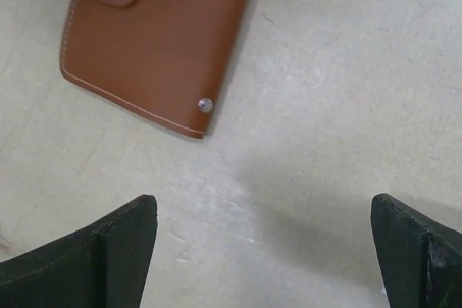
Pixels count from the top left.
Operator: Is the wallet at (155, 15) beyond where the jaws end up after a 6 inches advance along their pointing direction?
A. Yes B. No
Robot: B.
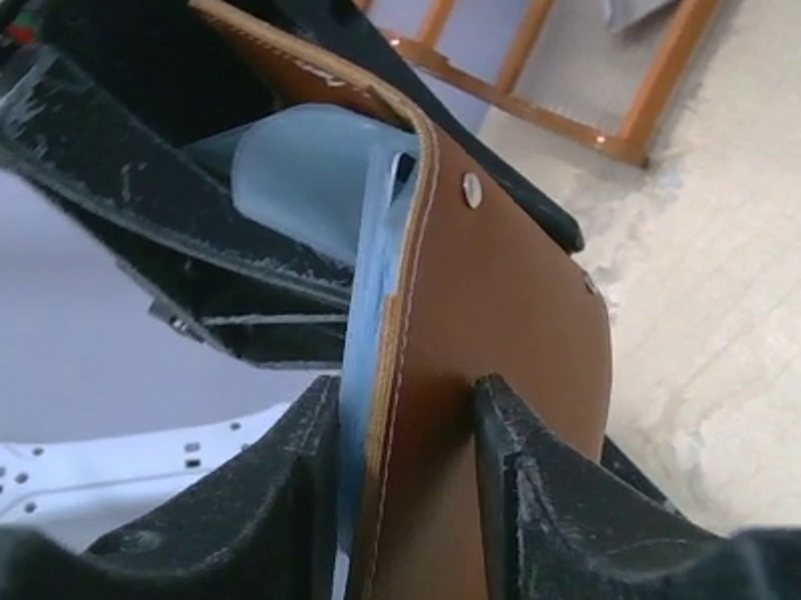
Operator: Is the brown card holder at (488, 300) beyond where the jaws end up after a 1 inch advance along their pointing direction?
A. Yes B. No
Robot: B.
